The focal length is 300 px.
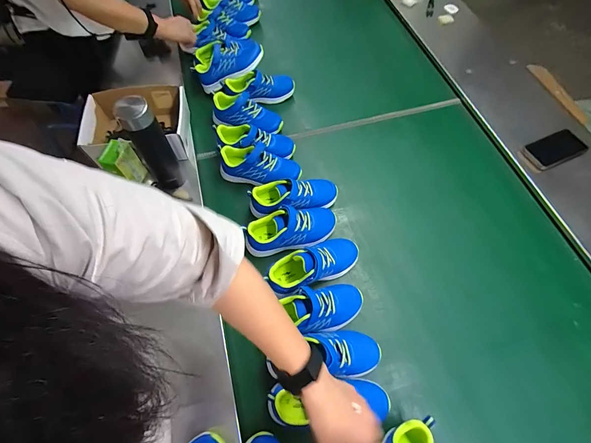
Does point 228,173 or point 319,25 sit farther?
point 319,25

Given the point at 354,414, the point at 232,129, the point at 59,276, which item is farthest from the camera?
the point at 232,129

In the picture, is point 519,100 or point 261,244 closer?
point 261,244

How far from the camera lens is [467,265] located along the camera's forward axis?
66.7cm

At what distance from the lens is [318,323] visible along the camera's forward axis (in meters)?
0.556

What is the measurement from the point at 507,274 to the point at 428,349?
0.234m

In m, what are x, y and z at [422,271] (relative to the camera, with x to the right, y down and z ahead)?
(0.287, 0.114, 0.679)

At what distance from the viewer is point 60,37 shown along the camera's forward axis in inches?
32.05

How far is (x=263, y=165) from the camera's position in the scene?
70.2cm

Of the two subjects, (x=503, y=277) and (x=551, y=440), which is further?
(x=503, y=277)

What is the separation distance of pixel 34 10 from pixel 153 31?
30.1 centimetres

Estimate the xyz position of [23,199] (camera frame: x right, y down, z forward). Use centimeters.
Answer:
(-14.4, -1.2, 15.4)

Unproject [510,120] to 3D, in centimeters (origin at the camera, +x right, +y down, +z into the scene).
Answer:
(59.9, -28.3, 84.7)

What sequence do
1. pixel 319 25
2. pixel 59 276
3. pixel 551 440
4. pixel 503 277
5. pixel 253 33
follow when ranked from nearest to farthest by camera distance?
pixel 59 276 → pixel 551 440 → pixel 503 277 → pixel 253 33 → pixel 319 25

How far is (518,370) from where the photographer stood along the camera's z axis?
0.592 metres

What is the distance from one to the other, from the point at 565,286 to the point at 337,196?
0.497 metres

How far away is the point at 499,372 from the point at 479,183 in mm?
399

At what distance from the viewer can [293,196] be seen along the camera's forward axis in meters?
0.653

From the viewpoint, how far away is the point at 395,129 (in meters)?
0.815

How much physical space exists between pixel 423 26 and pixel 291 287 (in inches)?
38.79

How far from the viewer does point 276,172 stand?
712 mm

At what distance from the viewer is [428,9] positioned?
1.023 m

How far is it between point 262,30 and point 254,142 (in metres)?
0.591
